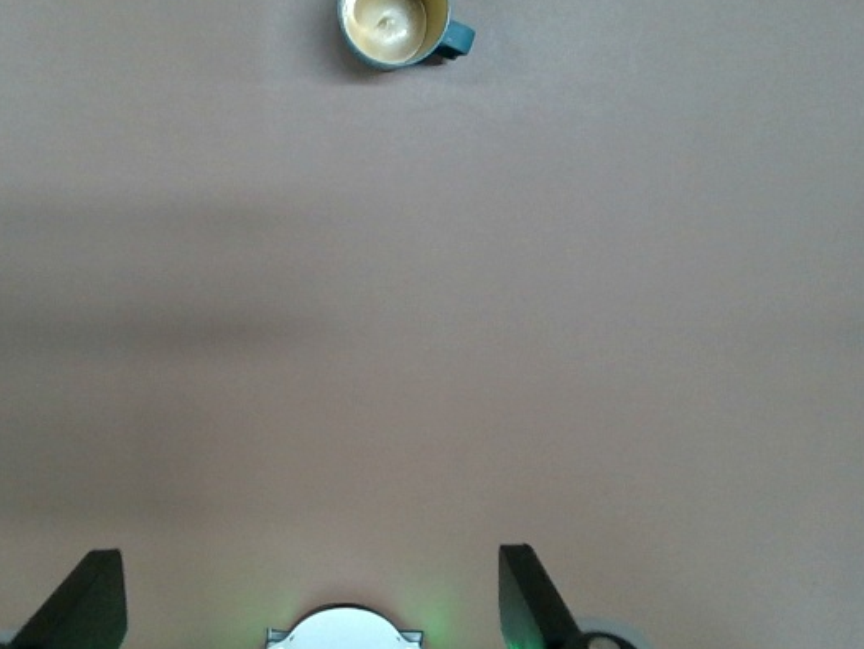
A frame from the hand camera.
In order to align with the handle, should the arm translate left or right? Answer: right
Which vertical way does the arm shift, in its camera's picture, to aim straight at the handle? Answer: up
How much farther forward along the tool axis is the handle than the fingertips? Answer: 350 millimetres
